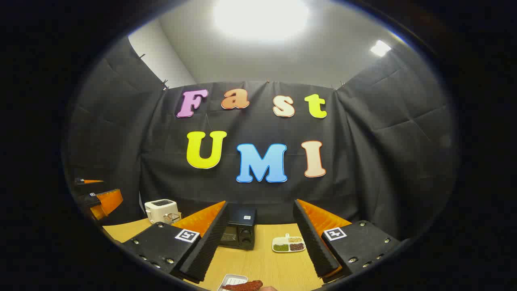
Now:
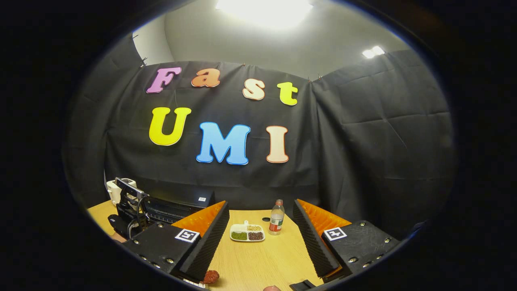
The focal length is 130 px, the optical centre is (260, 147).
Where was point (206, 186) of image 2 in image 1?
[248, 204]
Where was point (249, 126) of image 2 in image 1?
[285, 144]
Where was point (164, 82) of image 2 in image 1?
[193, 106]
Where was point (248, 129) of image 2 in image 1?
[284, 147]
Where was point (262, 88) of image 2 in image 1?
[291, 104]
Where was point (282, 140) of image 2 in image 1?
[318, 154]
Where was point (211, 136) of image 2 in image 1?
[249, 157]
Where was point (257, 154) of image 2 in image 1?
[295, 171]
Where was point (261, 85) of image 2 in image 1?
[289, 101]
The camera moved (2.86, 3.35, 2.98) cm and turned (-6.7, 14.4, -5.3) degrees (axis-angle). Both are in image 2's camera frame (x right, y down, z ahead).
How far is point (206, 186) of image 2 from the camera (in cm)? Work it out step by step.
In image 1: (248, 204)
Lens distortion: too large to triangulate
Estimated depth ≈ 73.1 cm
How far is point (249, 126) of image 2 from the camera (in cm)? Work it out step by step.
In image 1: (285, 144)
Lens distortion: small
Corrected for the turn = (285, 144) rotated by (6.7, -14.4, 5.3) degrees = (253, 130)
Shift in x = 253 - 249 = 4 px, too small to triangulate
Estimated depth ≈ 86.2 cm
